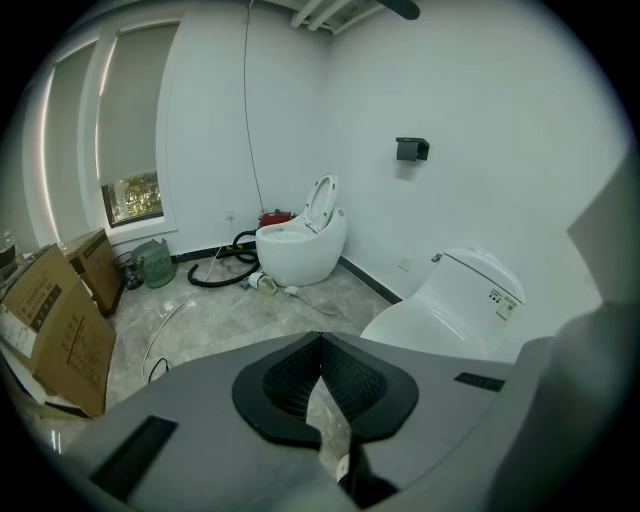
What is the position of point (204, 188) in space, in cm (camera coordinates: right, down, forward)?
(-110.6, -63.2, 116.3)

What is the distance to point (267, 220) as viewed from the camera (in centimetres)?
137.3

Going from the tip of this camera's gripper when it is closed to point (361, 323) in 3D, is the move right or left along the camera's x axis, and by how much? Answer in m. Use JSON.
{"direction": "right", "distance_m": 0.268}

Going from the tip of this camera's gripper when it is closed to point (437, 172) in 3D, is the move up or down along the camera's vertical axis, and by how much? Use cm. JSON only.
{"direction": "up", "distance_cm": 54.1}

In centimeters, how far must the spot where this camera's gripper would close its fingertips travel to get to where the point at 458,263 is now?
65.2

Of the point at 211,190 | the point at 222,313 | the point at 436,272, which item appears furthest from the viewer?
the point at 211,190

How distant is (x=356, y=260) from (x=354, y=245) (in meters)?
0.145

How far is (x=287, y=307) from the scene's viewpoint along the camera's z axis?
1.009 m

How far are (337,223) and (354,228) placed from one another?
36.7 centimetres

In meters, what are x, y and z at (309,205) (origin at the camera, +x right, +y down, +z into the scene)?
(-0.093, -0.418, 1.245)

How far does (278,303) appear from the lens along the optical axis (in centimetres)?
102.9

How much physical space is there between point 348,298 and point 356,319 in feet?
0.680

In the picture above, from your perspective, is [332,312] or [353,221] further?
[353,221]

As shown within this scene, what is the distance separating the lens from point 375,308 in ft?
3.536

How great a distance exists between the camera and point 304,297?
3.651ft

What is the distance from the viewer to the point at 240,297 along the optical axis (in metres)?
1.025

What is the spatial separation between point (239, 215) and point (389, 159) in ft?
4.878

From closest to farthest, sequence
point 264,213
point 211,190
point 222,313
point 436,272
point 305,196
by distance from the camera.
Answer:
point 436,272 < point 222,313 < point 211,190 < point 264,213 < point 305,196

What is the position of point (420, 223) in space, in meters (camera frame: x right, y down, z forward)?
(0.649, -0.201, 0.864)

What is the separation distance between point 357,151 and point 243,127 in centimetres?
109.7

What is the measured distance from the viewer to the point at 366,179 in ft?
3.699

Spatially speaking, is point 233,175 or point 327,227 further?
point 233,175

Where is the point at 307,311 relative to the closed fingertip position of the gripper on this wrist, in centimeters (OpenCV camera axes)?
(-9.7, 34.1, 88.9)

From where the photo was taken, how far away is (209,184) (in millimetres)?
1173

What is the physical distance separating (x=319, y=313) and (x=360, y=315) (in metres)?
0.292

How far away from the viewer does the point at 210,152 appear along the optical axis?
1.046m

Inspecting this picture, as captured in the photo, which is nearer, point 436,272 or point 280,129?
point 436,272
